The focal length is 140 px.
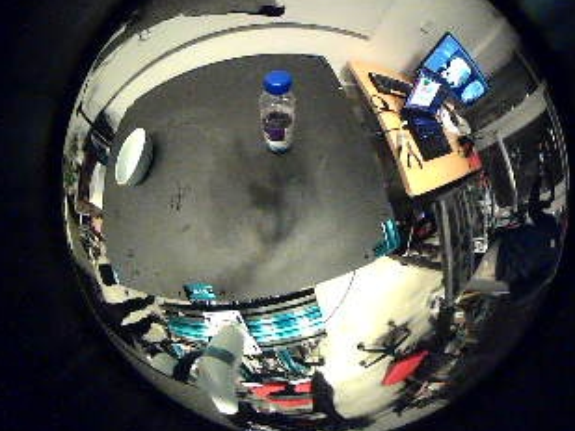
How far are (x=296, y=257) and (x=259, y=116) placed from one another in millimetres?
396

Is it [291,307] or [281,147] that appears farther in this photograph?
[291,307]

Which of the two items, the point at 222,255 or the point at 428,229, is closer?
the point at 222,255

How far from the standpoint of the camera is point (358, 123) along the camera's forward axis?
0.353 m

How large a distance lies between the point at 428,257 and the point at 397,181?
27.12 inches

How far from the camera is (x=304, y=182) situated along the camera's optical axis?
33.7 cm

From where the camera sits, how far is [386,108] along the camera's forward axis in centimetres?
36.9

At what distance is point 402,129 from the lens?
376mm

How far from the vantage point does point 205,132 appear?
34.6 centimetres

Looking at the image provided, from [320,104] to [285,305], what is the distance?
64.1cm

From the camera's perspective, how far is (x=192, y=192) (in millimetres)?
334

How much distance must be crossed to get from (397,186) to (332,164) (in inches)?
35.02

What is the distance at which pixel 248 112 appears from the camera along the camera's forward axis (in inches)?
13.88

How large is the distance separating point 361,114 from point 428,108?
50.7 cm

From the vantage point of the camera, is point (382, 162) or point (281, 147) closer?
point (281, 147)

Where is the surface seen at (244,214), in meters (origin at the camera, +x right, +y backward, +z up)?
(-0.099, -0.331, 0.000)

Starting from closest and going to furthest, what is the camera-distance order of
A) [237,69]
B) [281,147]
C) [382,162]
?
[281,147], [237,69], [382,162]

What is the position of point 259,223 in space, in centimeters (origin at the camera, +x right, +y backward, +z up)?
(-6.4, -33.0, -2.0)

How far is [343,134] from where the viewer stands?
0.348 metres

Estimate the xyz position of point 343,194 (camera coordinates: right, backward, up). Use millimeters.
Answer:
(140, -337, 51)

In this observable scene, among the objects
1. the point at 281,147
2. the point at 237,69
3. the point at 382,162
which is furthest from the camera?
the point at 382,162

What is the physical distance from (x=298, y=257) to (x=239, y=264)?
136 mm

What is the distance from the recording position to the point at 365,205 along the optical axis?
0.336 m
